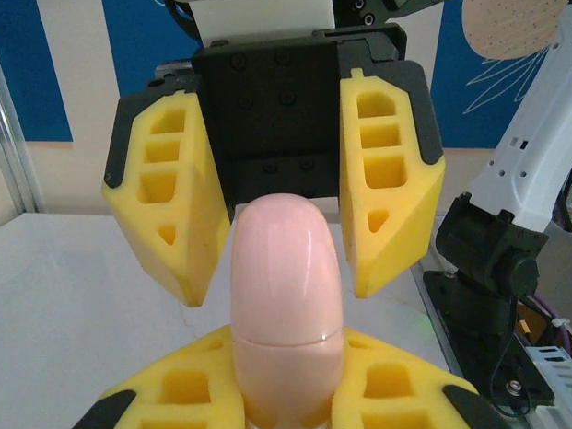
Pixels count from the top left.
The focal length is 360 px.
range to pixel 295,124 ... 0.142 m
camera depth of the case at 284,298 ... 0.056 m
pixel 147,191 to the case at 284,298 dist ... 0.064 m
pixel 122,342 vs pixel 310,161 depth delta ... 0.245 m
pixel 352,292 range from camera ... 0.475 m
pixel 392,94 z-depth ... 0.105 m
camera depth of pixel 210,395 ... 0.060 m
